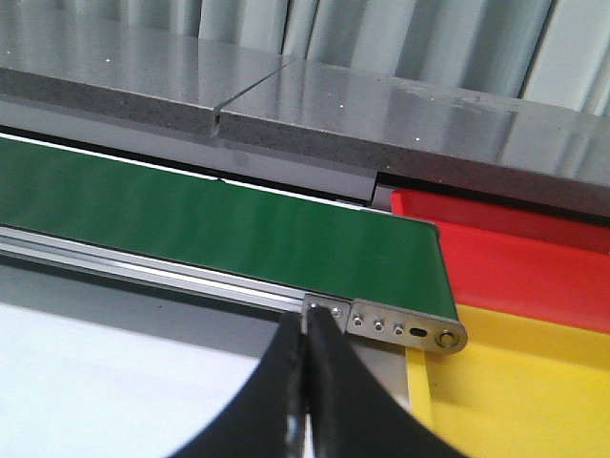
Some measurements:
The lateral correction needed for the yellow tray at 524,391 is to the right.
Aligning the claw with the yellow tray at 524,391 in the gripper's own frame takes 0.168 m right and 0.184 m down.
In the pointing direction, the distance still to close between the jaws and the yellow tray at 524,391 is 0.200 m.
